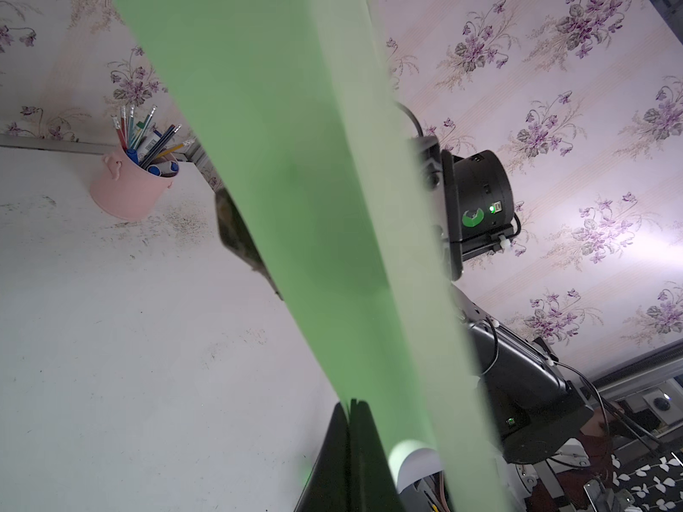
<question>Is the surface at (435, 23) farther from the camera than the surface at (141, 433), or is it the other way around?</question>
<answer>surface at (435, 23)</answer>
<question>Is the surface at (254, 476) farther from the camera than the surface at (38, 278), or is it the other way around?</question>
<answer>surface at (254, 476)</answer>
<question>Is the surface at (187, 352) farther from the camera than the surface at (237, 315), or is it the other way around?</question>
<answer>surface at (237, 315)</answer>
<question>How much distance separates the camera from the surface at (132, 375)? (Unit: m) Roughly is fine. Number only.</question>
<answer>0.42</answer>
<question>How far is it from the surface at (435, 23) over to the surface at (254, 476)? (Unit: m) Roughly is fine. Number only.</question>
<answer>0.88</answer>
